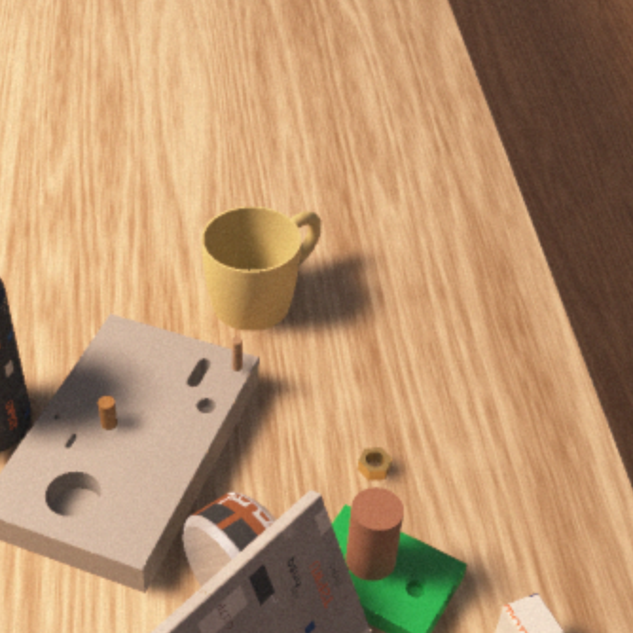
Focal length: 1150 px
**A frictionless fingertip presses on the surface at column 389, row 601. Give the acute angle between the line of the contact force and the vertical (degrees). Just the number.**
0

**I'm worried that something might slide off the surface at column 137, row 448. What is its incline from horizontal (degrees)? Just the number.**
0

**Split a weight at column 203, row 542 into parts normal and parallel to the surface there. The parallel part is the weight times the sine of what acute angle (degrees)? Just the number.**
89

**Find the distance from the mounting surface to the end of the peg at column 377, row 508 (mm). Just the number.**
52

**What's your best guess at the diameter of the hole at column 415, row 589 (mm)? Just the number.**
12

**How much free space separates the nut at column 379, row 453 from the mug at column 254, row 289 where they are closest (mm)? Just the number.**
132

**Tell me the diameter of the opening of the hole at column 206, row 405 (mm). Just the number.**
13

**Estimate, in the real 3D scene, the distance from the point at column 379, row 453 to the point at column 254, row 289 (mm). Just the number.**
147

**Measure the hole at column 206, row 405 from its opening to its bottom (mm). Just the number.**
9

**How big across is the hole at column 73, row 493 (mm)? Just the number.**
35

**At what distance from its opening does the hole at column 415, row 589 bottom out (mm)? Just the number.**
7

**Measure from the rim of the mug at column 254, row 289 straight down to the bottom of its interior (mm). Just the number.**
62

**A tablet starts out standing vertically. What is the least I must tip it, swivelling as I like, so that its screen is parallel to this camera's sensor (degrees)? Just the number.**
45

